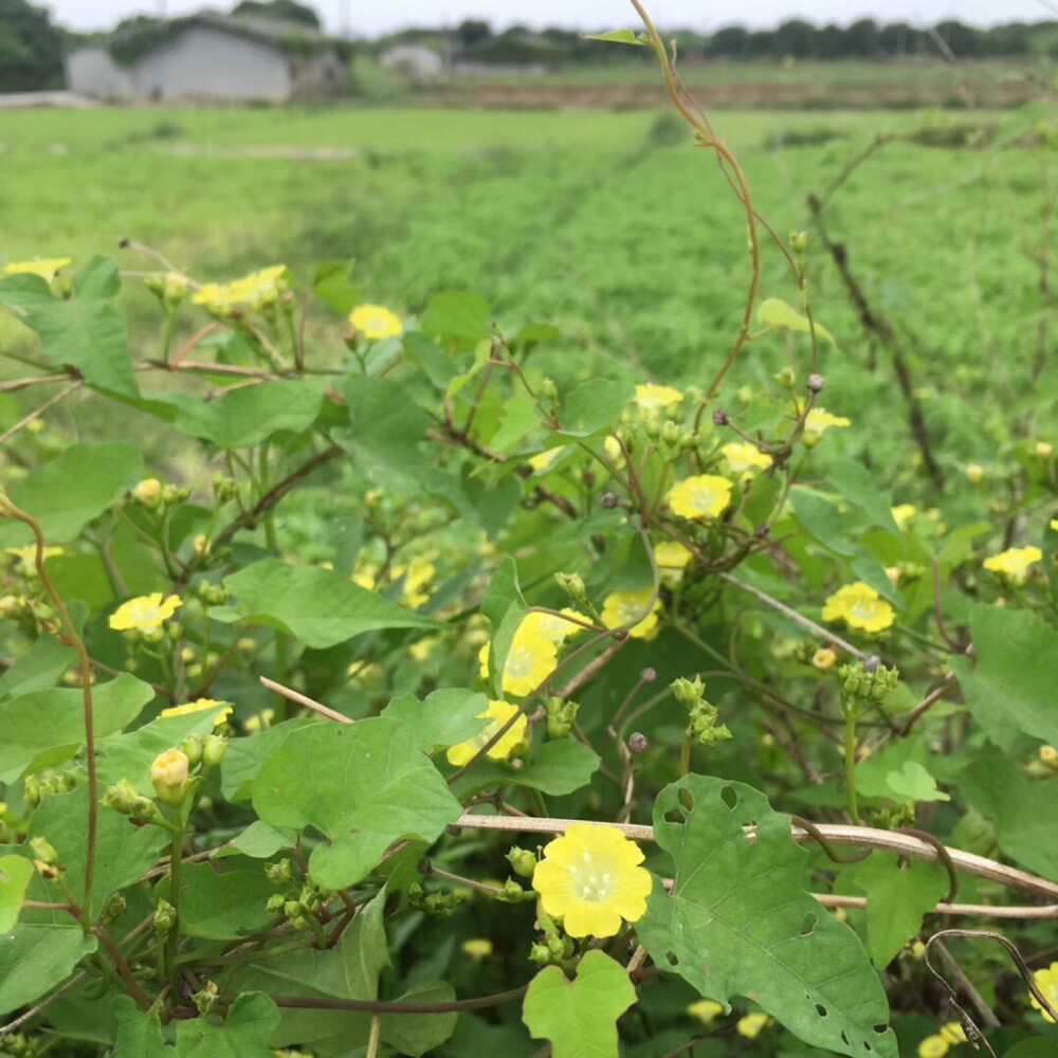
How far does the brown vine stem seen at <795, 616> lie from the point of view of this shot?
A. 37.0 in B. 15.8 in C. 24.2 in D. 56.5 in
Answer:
B.
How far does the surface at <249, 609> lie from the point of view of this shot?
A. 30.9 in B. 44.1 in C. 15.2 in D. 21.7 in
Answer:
C.
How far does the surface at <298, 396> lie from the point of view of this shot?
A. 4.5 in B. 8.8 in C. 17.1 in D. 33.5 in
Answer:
C.
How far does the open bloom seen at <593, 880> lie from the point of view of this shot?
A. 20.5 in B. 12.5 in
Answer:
B.
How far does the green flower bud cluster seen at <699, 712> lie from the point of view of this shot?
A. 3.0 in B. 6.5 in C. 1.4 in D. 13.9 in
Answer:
D.
